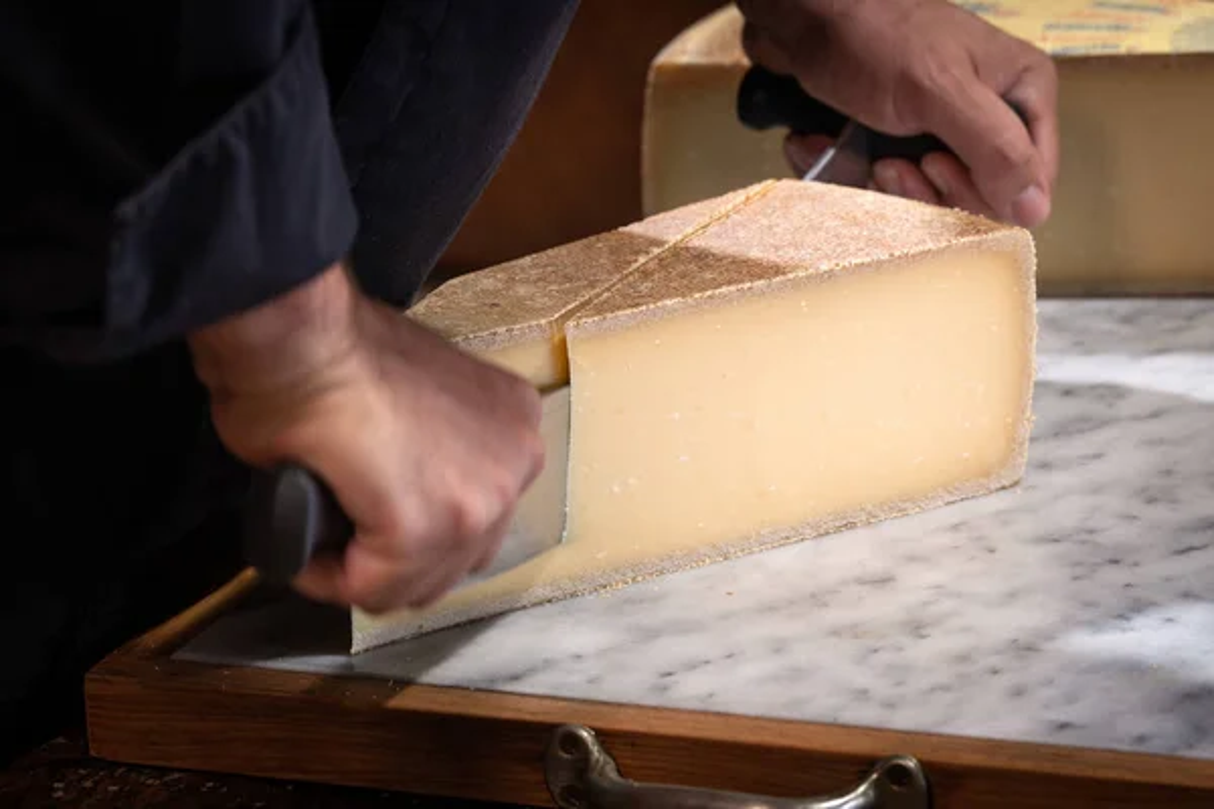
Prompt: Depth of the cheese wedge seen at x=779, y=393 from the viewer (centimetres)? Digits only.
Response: 91.3

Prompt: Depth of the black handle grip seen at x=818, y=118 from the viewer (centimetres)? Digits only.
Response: 114.6

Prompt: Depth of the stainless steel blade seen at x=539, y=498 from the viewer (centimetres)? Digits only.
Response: 86.7

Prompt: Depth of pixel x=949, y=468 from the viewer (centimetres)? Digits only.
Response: 95.1

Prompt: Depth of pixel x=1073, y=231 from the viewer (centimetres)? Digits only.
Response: 124.3

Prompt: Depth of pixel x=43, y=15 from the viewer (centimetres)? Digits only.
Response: 66.7

